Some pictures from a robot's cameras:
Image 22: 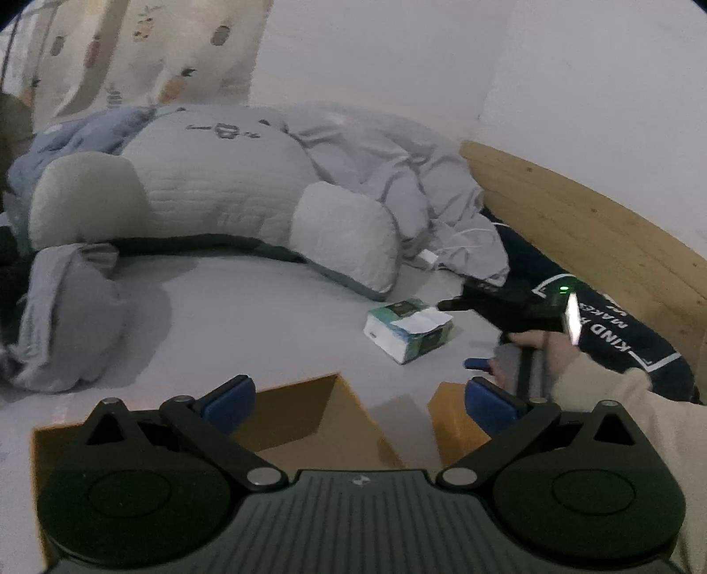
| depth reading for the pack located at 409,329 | 21.0 inches. |
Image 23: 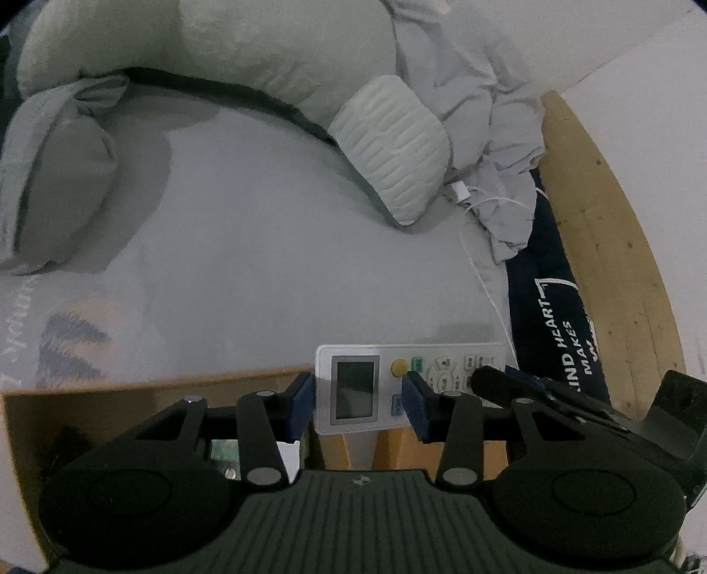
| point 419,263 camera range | 24.4 inches. |
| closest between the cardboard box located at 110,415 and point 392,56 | The cardboard box located at 110,415. |
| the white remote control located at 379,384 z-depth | 5.9 inches. |
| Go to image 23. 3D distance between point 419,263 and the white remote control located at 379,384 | 19.4 inches. |
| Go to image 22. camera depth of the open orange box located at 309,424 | 13.5 inches. |
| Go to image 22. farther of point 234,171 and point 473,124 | Point 473,124. |
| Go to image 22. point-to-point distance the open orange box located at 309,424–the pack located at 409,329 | 9.8 inches. |
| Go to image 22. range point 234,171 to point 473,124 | 52.8 inches. |
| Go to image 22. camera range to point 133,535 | 1.4 inches. |
